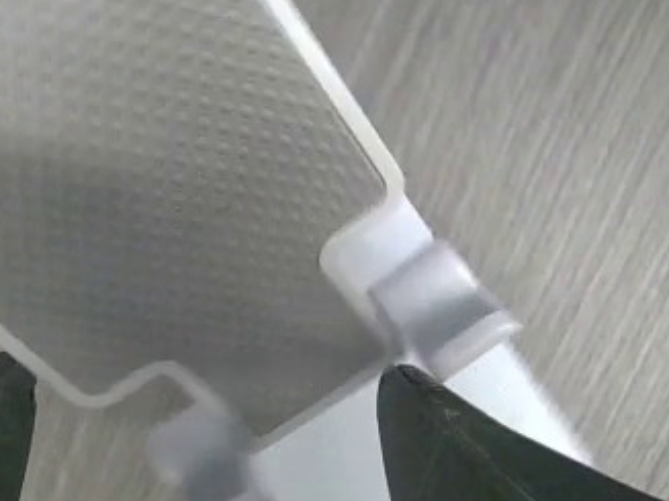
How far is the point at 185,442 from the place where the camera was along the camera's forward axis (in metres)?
0.214

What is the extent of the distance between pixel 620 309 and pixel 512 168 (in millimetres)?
45

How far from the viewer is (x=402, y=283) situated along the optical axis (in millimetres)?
199

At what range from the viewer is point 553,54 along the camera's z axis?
206 millimetres

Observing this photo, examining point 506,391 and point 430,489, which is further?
point 506,391

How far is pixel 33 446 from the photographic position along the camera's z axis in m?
0.217

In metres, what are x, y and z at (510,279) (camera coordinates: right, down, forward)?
(0.044, 0.008, 0.212)

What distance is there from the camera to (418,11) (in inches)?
8.06

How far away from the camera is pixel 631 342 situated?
21.4cm

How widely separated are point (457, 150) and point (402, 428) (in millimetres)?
94

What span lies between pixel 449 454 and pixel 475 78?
122 mm

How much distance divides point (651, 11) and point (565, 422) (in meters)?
0.103

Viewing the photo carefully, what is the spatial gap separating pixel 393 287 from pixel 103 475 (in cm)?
9.8

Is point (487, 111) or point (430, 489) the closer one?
point (430, 489)

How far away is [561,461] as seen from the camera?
99mm

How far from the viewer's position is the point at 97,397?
0.692 ft

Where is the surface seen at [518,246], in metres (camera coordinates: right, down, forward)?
(0.046, -0.001, 0.211)

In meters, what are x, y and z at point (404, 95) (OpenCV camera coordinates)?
(0.017, -0.039, 0.207)

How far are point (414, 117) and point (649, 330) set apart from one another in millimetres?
80

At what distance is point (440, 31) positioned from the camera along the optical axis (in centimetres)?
20.5
